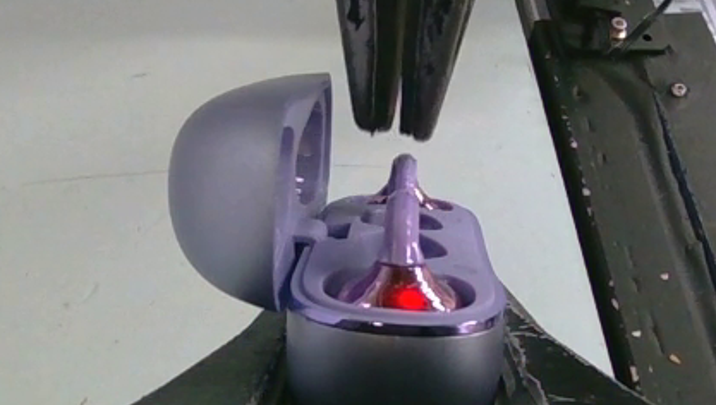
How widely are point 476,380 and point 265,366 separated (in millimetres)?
26

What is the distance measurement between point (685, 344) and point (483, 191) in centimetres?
12.8

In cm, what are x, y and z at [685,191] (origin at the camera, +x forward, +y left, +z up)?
(40.1, -18.4, 0.6)

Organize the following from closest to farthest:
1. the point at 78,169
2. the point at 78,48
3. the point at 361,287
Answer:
the point at 361,287
the point at 78,169
the point at 78,48

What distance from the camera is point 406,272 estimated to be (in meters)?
0.09

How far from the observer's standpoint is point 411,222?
95 millimetres

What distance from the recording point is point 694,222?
39.3 centimetres

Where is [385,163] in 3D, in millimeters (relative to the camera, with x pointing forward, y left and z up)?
(404, -16, 21)

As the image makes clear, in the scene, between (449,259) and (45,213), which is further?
(45,213)

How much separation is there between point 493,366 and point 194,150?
45mm

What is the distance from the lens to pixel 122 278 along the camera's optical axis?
0.36 m

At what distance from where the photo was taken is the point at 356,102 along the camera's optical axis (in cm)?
11.6

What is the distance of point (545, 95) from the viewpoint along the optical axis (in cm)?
44.5

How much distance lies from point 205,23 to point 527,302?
9.91 inches

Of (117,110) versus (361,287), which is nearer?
(361,287)

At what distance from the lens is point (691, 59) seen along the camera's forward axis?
0.46 meters

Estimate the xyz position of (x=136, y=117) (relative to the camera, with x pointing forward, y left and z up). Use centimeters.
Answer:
(41.0, 12.0, 4.6)

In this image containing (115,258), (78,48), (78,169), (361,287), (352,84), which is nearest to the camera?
(361,287)

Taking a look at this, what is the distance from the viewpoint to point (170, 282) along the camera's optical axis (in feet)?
1.18

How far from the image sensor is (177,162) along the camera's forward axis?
0.09 meters

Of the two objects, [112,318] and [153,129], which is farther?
[153,129]

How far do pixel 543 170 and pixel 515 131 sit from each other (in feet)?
0.10

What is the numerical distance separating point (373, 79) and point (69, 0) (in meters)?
0.40
